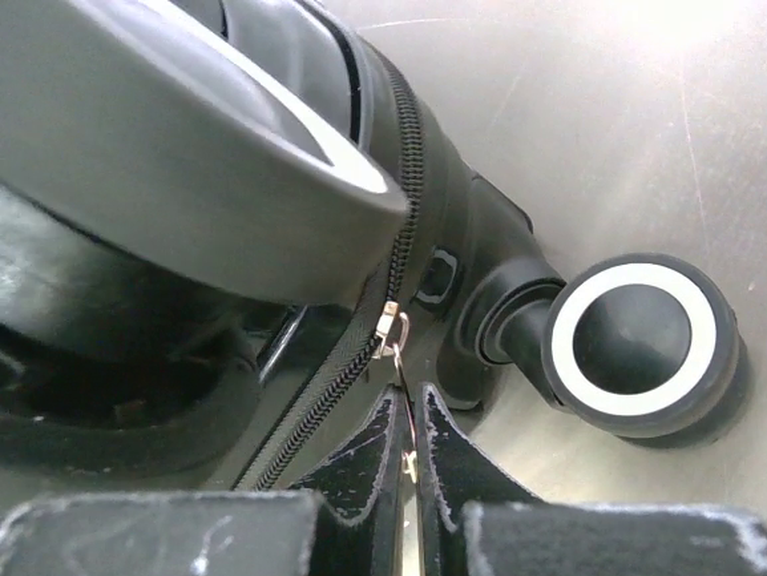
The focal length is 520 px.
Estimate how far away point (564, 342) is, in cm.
17.2
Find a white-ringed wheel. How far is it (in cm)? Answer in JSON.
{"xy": [638, 339], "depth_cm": 16.2}
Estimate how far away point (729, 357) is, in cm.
15.0
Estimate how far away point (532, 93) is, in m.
0.257
